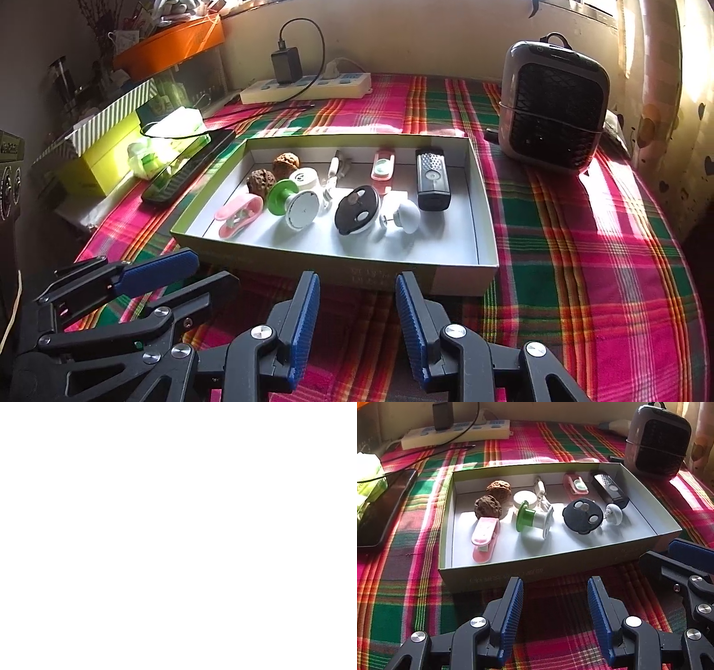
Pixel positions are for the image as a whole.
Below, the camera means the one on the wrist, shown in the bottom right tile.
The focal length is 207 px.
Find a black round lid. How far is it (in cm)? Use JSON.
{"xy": [582, 513], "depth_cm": 22.6}
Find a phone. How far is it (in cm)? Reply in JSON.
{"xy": [381, 510], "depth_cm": 20.5}
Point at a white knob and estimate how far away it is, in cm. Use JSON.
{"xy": [614, 513], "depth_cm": 23.4}
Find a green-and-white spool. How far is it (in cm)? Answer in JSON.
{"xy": [535, 520], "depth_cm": 20.0}
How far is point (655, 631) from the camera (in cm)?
6.9
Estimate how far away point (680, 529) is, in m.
0.203
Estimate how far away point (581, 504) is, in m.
0.233
